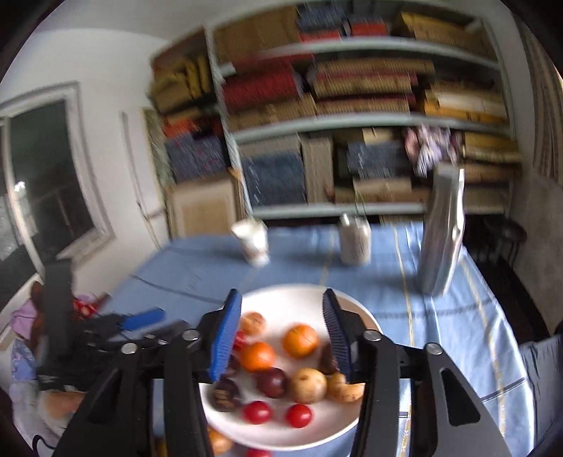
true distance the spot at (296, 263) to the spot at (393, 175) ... 95.9 centimeters
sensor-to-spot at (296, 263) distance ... 47.9 centimeters
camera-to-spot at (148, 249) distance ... 139.1 centimeters
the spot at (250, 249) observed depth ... 48.3 centimeters
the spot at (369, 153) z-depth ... 108.6 centimeters
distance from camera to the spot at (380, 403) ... 4.5 centimeters
